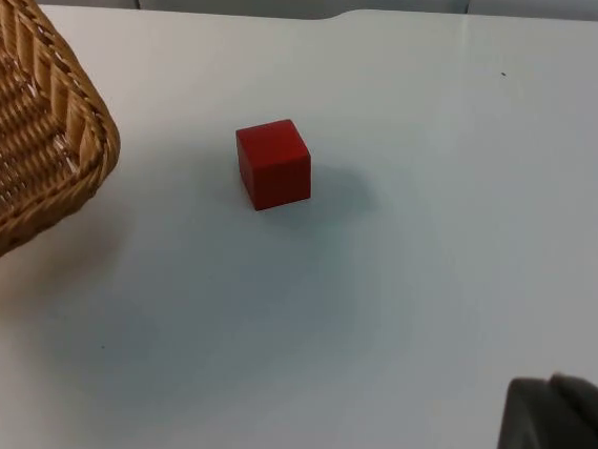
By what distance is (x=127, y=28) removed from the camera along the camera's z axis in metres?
0.738

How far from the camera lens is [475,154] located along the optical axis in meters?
0.584

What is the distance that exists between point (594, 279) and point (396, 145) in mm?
207

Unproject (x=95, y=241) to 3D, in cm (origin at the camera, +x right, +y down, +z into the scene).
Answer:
(-16.3, 1.4, 51.7)

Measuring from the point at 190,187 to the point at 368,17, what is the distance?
33.1 centimetres

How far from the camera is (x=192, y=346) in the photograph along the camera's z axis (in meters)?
0.446

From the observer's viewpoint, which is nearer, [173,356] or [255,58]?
[173,356]

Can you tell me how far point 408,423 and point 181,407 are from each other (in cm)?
14.6

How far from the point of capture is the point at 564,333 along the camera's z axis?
0.448m

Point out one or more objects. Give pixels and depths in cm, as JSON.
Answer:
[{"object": "cube", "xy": [273, 165], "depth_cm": 50.5}]

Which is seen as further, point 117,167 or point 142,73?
point 142,73

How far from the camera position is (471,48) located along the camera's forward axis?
702 mm

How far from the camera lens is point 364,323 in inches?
18.00

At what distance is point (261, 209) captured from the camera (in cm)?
53.8

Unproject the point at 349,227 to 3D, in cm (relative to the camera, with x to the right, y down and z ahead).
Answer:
(4.1, 0.3, 52.3)

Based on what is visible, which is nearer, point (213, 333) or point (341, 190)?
point (213, 333)

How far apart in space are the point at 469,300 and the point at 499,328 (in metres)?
0.030

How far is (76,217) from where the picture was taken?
535 mm
